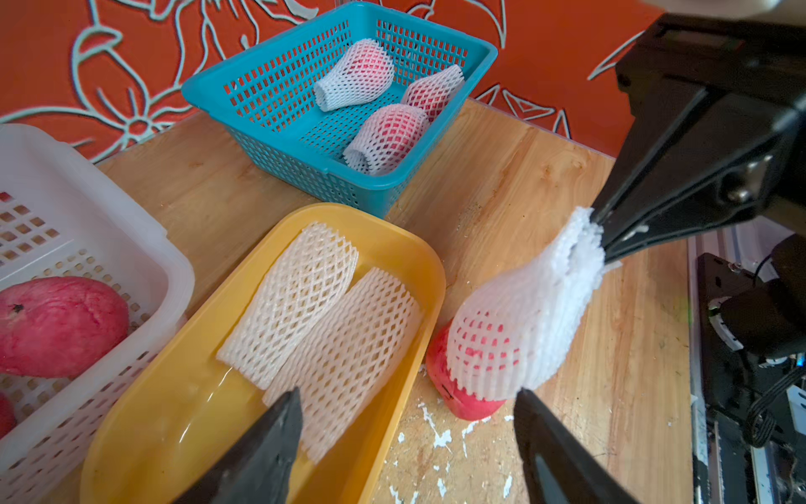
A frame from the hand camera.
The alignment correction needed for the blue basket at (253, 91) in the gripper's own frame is 20 cm to the left and 9 cm up.
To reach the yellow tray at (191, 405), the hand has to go left.
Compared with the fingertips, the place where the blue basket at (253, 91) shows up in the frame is higher.
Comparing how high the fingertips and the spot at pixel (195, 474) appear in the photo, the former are higher.
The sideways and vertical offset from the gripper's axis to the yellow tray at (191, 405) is 17 cm to the left and 12 cm down.
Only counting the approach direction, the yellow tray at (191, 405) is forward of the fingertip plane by 8 cm.
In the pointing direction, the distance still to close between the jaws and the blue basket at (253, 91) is 35 cm.
